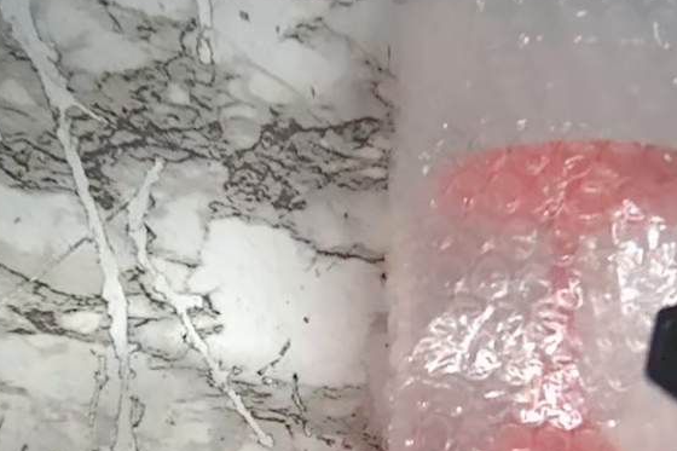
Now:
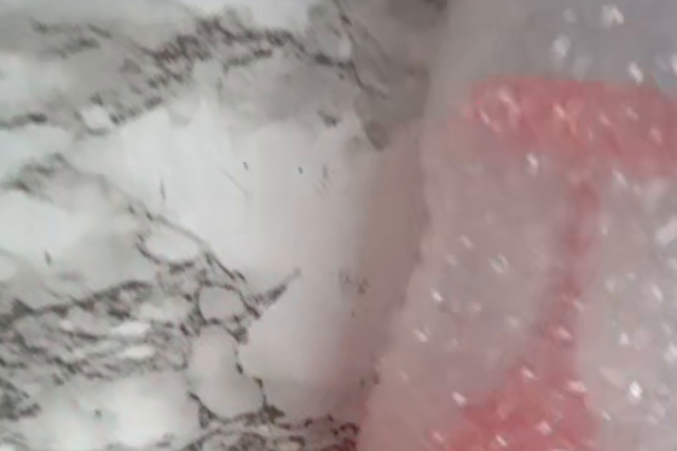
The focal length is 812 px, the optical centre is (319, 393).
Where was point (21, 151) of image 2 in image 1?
[296, 13]
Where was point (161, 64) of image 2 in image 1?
out of view
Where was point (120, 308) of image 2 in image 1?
[361, 136]
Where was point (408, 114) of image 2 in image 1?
hidden
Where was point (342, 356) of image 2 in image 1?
hidden
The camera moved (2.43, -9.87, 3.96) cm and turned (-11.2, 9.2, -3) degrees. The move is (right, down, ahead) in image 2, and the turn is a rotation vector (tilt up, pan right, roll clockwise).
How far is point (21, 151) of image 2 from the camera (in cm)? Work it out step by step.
Same point in image 1: (296, 13)
Lens distortion: small, but non-square pixels can throw off triangulation
Estimated depth ~ 16.1 cm
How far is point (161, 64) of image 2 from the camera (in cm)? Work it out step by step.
Same point in image 1: out of view, so can't triangulate
Estimated depth ~ 17.3 cm
